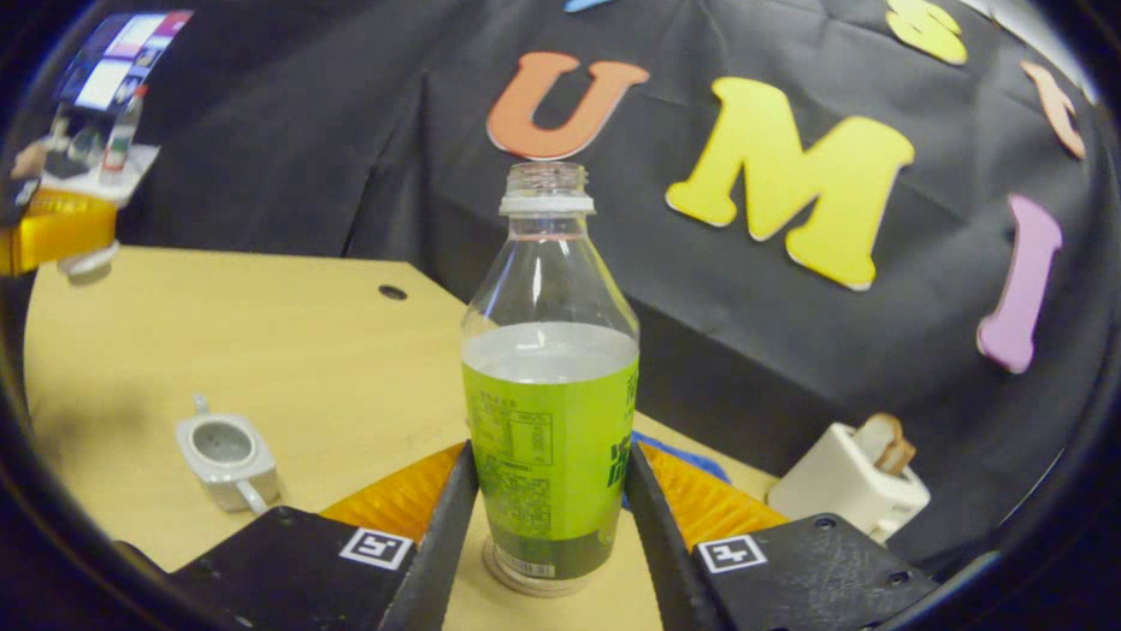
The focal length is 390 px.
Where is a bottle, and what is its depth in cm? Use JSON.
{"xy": [549, 326], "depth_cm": 10.7}
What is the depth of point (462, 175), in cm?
80.3
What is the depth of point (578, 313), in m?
0.109
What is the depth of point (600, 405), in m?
0.105
